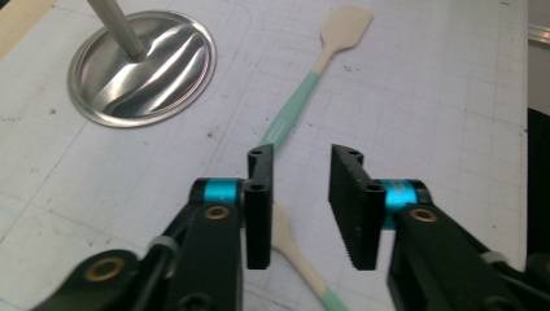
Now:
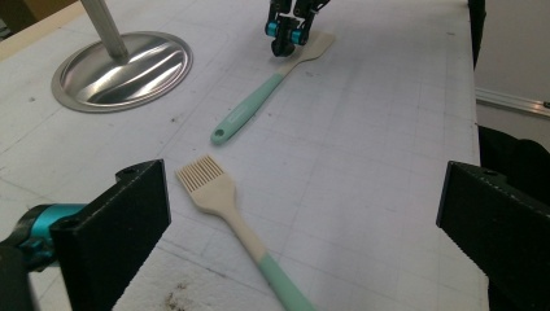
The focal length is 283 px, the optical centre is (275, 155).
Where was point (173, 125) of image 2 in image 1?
[210, 141]
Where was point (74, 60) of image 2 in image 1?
[85, 58]
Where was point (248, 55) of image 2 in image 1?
[277, 42]
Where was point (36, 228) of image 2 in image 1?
on the gripper
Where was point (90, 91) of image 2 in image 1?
[113, 101]
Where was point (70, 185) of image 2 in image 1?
[123, 218]
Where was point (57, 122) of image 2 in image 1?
[88, 141]
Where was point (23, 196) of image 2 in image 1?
[81, 231]
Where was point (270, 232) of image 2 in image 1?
[326, 263]
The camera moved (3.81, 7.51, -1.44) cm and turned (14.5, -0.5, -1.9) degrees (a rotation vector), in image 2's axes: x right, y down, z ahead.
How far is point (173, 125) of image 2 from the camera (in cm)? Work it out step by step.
Same point in image 1: (210, 141)
Lens distortion: small
Corrected for the turn = (210, 141) rotated by (-14.5, 0.5, 1.9) degrees = (211, 211)
Disparity in y = 211 - 125 = 86 px
Pixels from centre = 211 - 155 = 56 px
Depth = (focal length * move down - pixels from centre * move ahead) / disparity = (283 * 7.51 - 56 * (-1.44)) / 86 = (2125.33 - (-80.64)) / 86 = 2205.97 / 86 = 25.7 cm
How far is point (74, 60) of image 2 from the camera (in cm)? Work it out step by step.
Same point in image 1: (85, 58)
Lens distortion: small
Corrected for the turn = (85, 58) rotated by (-14.5, 0.5, 1.9) degrees = (101, 128)
Disparity in y = 128 - 60 = 68 px
Pixels from centre = 128 - 155 = -27 px
Depth = (focal length * move down - pixels from centre * move ahead) / disparity = (283 * 7.51 - (-27) * (-1.44)) / 68 = (2125.33 - 38.88) / 68 = 2086.45 / 68 = 30.7 cm
